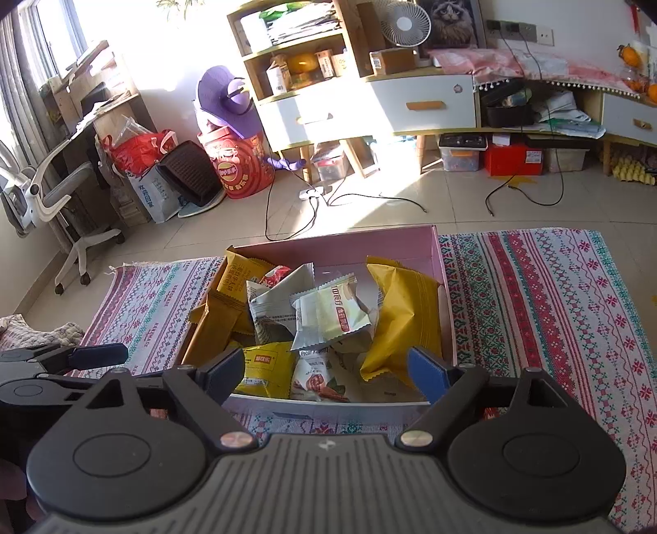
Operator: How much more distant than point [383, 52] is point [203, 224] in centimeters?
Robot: around 51.3 centimetres
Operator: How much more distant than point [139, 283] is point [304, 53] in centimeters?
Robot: around 47.4 centimetres
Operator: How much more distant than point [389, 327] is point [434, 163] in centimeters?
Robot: around 87.6 centimetres
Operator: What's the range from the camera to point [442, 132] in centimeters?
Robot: around 93.5 centimetres
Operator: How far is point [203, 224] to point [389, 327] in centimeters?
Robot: around 125.5 centimetres
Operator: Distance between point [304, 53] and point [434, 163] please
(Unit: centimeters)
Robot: around 67.3 centimetres
